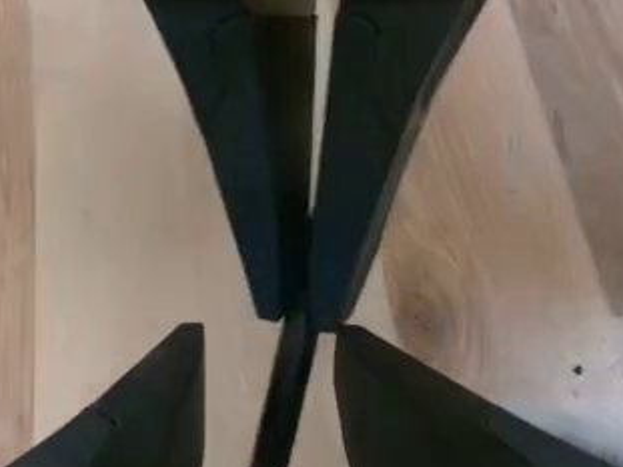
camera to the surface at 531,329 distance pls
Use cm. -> The surface at 531,329 has a depth from the camera of 14.4 cm.
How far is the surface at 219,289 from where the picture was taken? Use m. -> The estimated depth of the surface at 219,289 from the camera is 0.154 m.
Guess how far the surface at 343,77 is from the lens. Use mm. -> The camera sees the surface at 343,77 at a depth of 87 mm.
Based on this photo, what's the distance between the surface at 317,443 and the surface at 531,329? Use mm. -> The 3D distance between the surface at 317,443 and the surface at 531,329 comes to 51 mm.
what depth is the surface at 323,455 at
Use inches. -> From the lens, the surface at 323,455 is about 5.5 in away.
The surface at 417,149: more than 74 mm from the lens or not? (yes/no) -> yes
